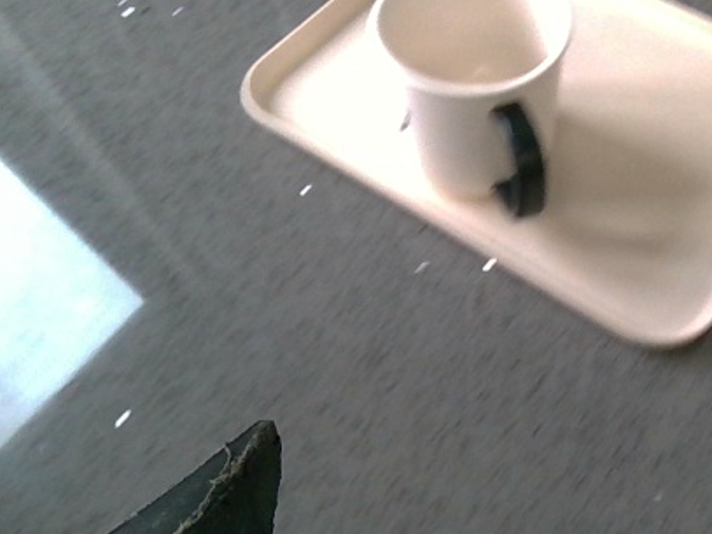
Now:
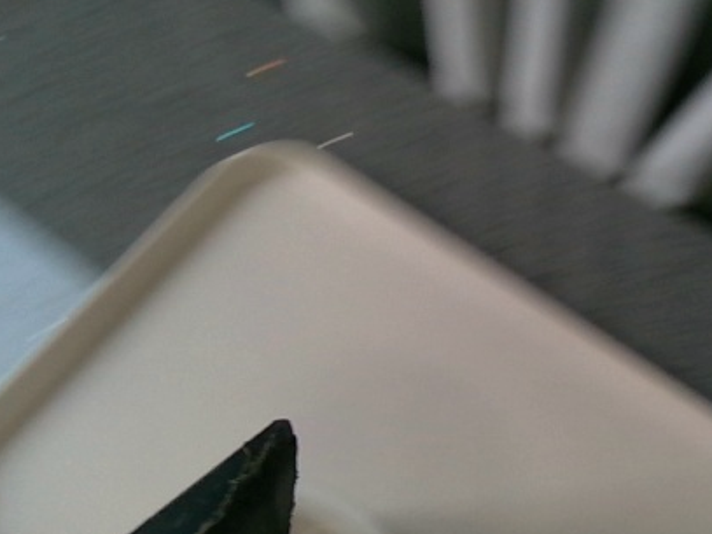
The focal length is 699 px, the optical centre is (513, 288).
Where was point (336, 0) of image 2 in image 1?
out of view
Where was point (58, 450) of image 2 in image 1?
[332, 71]
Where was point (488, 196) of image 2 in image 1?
out of view
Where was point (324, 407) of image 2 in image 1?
hidden
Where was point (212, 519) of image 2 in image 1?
on the gripper
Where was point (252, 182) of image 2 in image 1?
out of view
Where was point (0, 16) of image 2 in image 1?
out of view
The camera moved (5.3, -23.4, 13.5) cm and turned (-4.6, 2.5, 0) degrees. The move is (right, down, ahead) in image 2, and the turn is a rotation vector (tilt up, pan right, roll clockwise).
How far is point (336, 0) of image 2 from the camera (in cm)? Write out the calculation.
In image 1: out of view, so can't triangulate
Depth by eye ≈ 35.1 cm
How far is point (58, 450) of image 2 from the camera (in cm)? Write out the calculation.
In image 1: (332, 71)
Lens distortion: small
Corrected for the turn = (332, 71) rotated by (4.6, -2.5, 0) degrees = (293, 5)
Disparity in y = 5 - 450 = -445 px
Pixels from centre = 5 - 288 = -283 px
Depth = (focal length * move down - pixels from centre * move ahead) / disparity = (699 * (-23.4) - (-283) * 13.5) / (-445) = (-16356.6 - (-3820.5)) / (-445) = -12536.1 / (-445) = 28.2 cm
